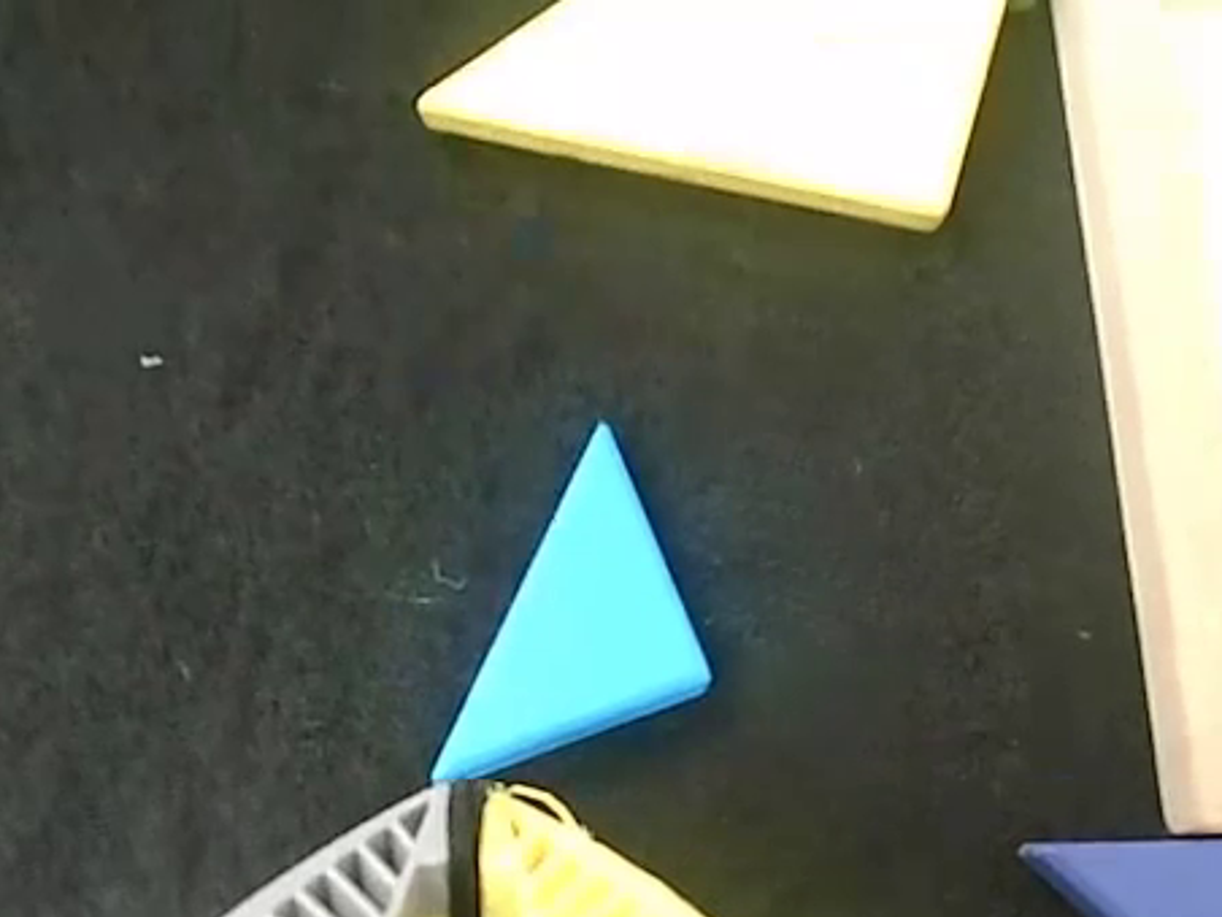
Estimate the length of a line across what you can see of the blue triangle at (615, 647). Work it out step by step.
Actual size ≈ 2.4 cm
Opposite edges: (514, 599), (704, 690)
Size in the image = sqrt((704 - 514)^2 + (690 - 599)^2) = 211 px
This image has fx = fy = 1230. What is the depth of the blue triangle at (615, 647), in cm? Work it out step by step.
Depth = focal length * actual size / size in the image = 1230 * 2.4 / 211 = 14.0 cm
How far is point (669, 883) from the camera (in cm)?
14.1
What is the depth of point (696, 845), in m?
0.142
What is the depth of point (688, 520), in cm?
14.9
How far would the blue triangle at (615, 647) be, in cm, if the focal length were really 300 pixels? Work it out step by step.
Depth = focal length * actual size / size in the image = 300 * 2.4 / 211 = 3.4 cm
